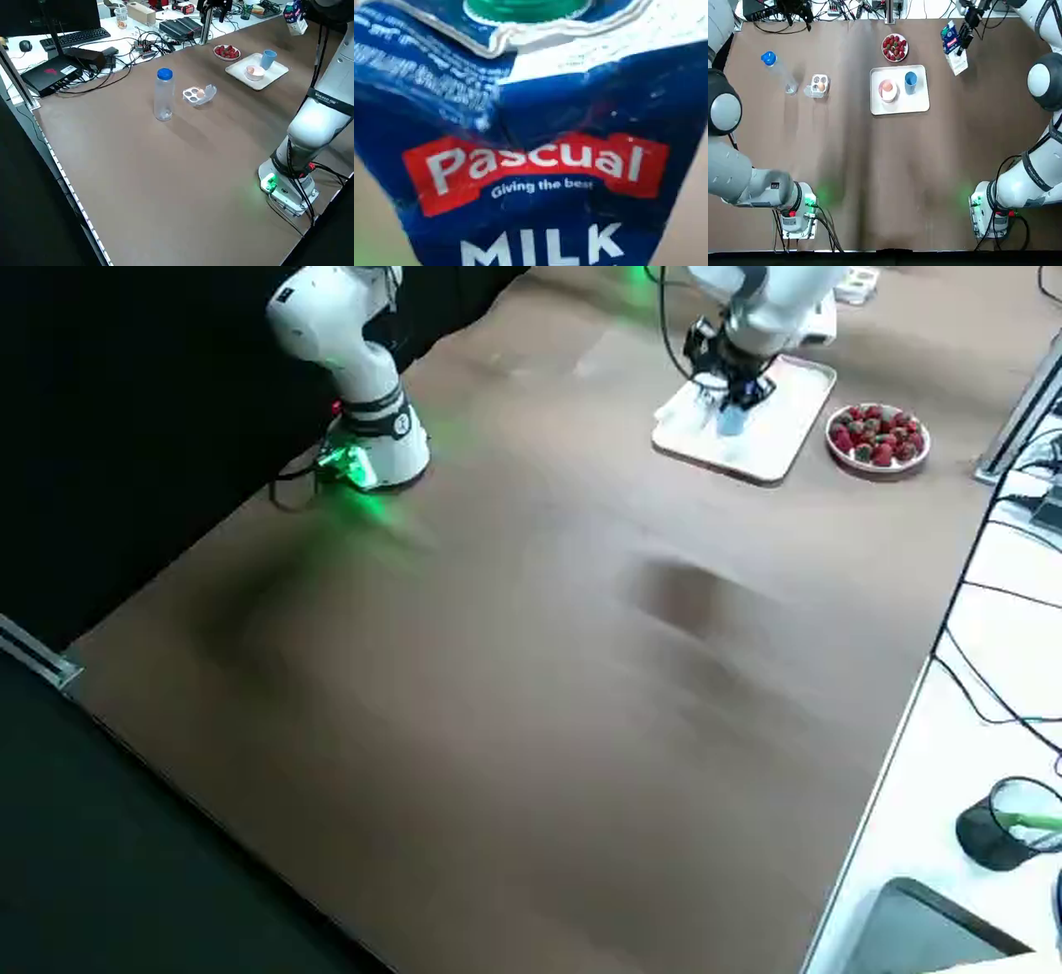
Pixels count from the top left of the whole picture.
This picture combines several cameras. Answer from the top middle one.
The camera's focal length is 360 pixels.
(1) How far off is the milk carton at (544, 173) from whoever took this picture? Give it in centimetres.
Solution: Approx. 7.6 centimetres
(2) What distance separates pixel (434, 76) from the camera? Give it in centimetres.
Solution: Approx. 6.5 centimetres
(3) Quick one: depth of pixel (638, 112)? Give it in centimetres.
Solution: Approx. 6.6 centimetres
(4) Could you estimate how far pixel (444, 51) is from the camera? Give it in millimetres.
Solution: Approx. 69 millimetres
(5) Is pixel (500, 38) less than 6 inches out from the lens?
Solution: Yes
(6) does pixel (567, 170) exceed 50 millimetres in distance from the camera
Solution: Yes
